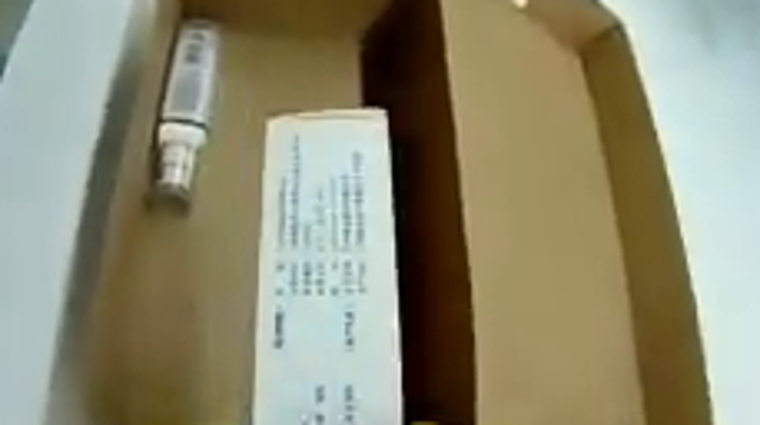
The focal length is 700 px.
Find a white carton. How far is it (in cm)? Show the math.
Pixel: (333, 396)
Endpoints: (254, 402), (404, 400)
Size in the image = √((404 − 254)² + (402 − 400)²) = 150 px
Actual size ≈ 2.6 cm
Distance from the camera = focal length × actual size ÷ size in the image = 700 × 2.6 ÷ 150 = 12.1 cm
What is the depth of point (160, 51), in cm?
38.1
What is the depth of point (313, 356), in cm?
12.2
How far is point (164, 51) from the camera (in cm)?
38.9
